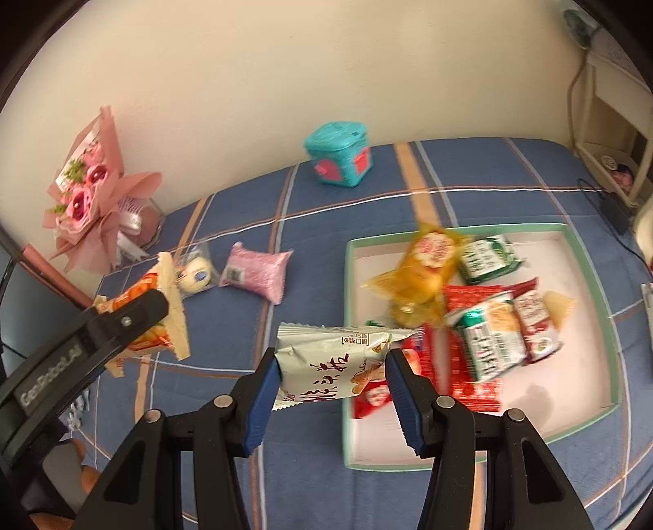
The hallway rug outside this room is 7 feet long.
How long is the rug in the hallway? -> The hallway rug is 7 feet long.
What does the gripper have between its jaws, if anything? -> A cream-coloured snack packet
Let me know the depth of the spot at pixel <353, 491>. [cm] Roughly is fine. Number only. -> 18
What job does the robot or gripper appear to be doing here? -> It seems to be moving snack packets between the table and the tray.
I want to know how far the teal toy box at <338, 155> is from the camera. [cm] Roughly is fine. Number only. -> 31
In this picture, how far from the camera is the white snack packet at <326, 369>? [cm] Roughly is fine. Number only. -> 11
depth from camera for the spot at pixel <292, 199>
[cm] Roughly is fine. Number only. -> 39
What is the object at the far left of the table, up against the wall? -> It is a bouquet of pink flowers in pink wrapping.
